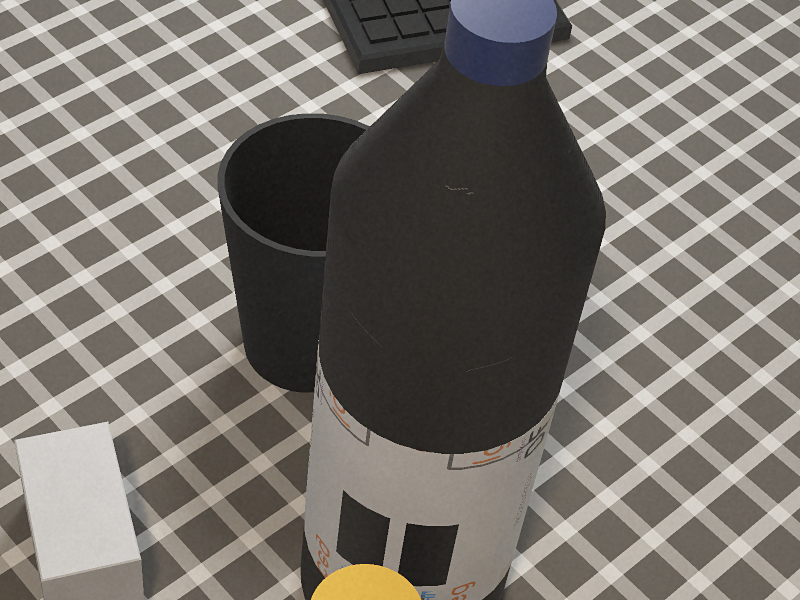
So how much further back is the block near (79,516) than the bottle near (449,312), then? 15.1 cm
I want to know how far the bottle near (449,312) is from the point at (311,483). 15.5 cm
How far back from the lens is the point at (405,465)? 53.4 cm
What's the depth of the point at (311,483) in this frame? 60.0 cm
how far away is the point at (285,357) from the camera in this shot 70.6 cm
How far back from the lens is the point at (420,339)? 48.3 cm
How much distance separates the camera from the point at (220,185)? 65.8 cm
Work out how far the point at (210,367) is from the camera's viewpoint. 73.4 cm
